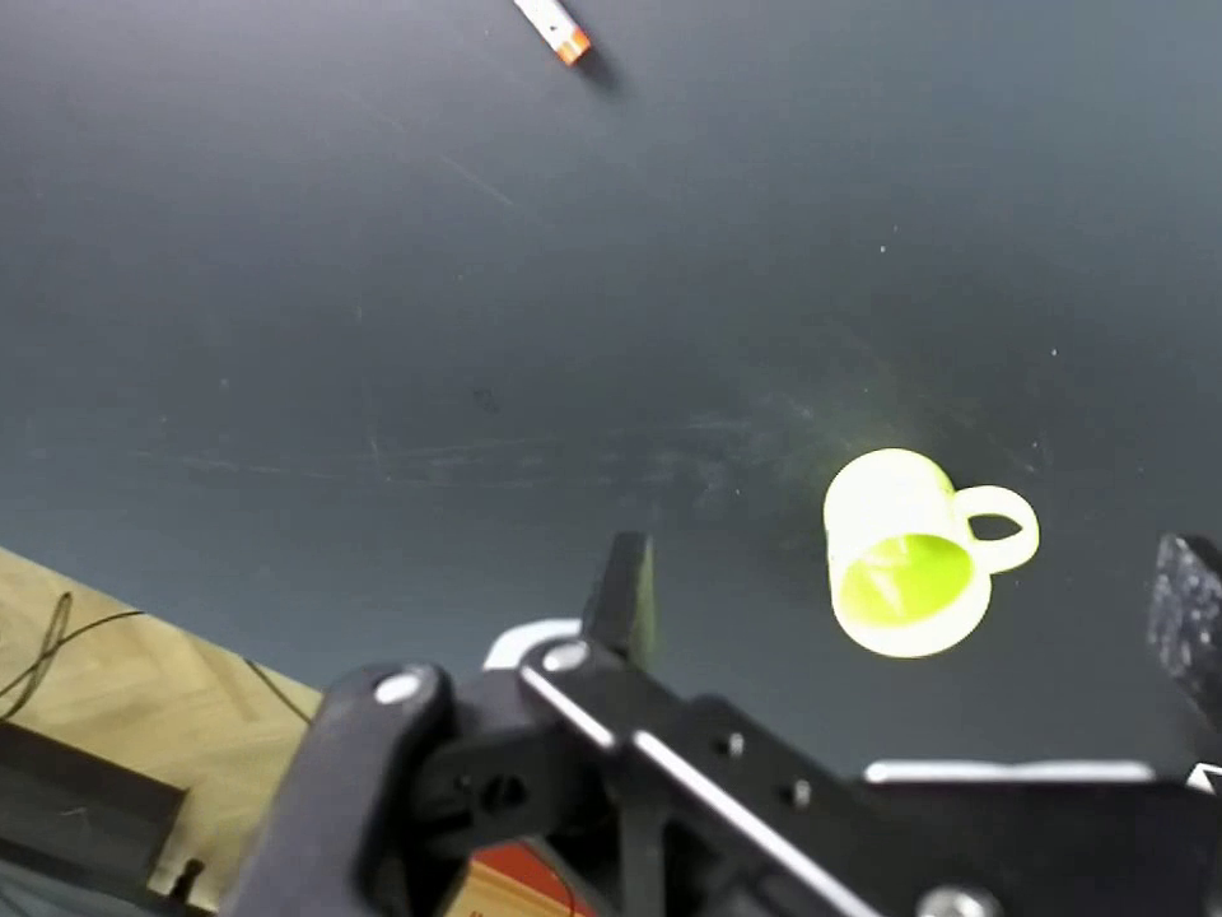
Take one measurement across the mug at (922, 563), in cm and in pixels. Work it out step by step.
Actual size ≈ 10.2 cm
Edge pixels: (825, 525), (991, 590)
Size in the image = √((991 − 825)² + (590 − 525)²) = 178 px
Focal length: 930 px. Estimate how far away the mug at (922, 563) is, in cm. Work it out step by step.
Distance = focal length × actual size / size in the image = 930 × 10.2 / 178 = 53.3 cm
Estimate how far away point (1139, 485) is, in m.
0.595
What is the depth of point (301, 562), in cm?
63.9
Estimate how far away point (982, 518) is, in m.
0.609
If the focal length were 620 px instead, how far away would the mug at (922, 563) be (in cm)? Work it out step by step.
Distance = focal length × actual size / size in the image = 620 × 10.2 / 178 = 35.5 cm
